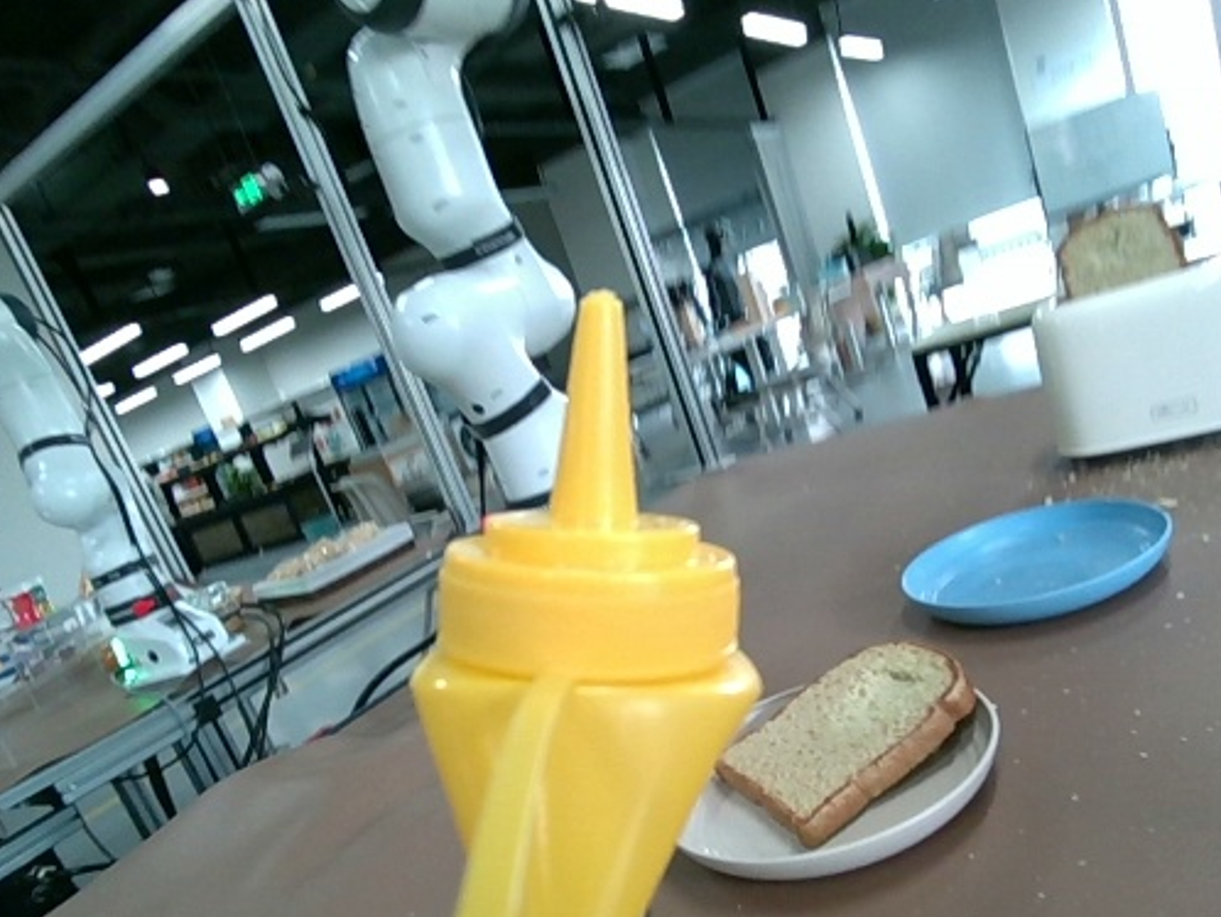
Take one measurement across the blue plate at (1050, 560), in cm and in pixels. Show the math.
True size ≈ 19.2 cm
Edge pixels: (910, 595), (1171, 530)
Size in the image = √((1171 − 910)² + (595 − 530)²) = 269 px
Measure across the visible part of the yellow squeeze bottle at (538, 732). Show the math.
True size ≈ 4.1 cm
Edge pixels: (412, 684), (698, 794)
Size in the image = √((698 − 412)² + (794 − 684)²) = 306 px
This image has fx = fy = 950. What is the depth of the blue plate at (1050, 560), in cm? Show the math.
Distance from the camera = focal length × true size / size in the image = 950 × 19.2 / 269 = 67.8 cm
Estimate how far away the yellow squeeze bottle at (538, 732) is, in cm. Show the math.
Distance from the camera = focal length × true size / size in the image = 950 × 4.1 / 306 = 12.7 cm
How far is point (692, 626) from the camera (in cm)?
12.4
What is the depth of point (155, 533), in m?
1.78
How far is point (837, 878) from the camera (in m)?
0.47
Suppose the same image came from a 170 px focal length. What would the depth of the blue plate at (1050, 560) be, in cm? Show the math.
Distance from the camera = focal length × true size / size in the image = 170 × 19.2 / 269 = 12.1 cm
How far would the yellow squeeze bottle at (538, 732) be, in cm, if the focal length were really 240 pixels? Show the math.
Distance from the camera = focal length × true size / size in the image = 240 × 4.1 / 306 = 3.2 cm
